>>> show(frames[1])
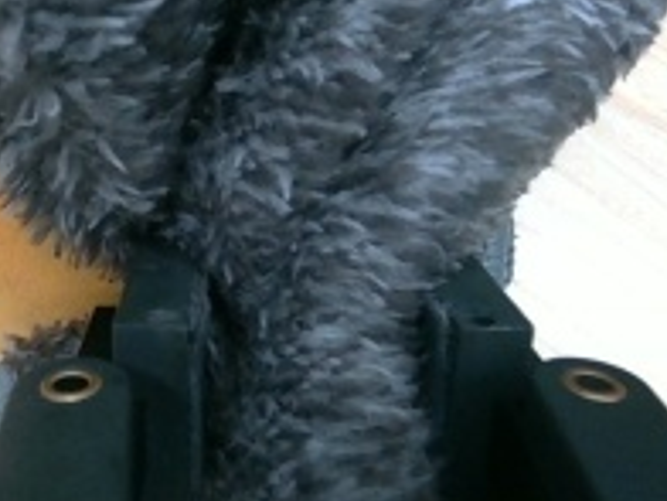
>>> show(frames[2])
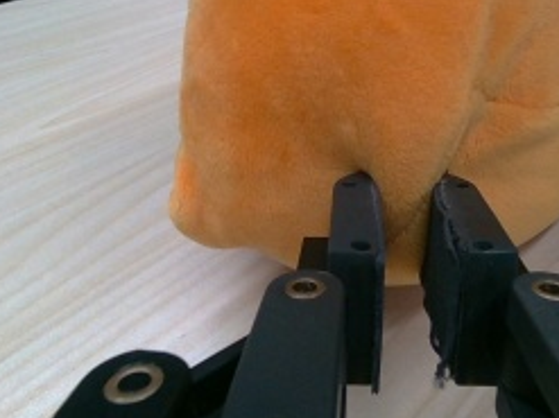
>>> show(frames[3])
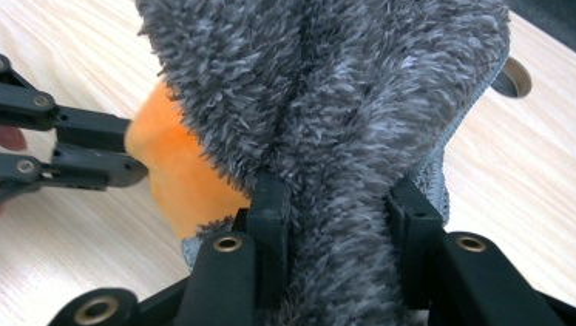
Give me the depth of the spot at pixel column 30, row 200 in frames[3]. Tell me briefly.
It's roughly 203 mm from the lens.

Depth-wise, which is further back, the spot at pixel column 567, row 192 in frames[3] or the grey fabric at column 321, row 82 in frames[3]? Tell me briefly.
That's the spot at pixel column 567, row 192 in frames[3].

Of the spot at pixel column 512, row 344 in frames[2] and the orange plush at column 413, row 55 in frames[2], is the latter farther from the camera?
yes

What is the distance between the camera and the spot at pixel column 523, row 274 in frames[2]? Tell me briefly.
69 mm from the camera.

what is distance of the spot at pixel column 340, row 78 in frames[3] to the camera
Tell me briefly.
87 mm, roughly.

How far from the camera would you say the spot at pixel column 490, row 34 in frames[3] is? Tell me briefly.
Close to 84 mm.

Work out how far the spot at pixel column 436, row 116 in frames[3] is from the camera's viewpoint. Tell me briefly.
That's 82 mm.

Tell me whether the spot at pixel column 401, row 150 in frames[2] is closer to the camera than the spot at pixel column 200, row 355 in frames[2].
yes

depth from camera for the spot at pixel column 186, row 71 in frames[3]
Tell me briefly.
It's roughly 84 mm from the lens.

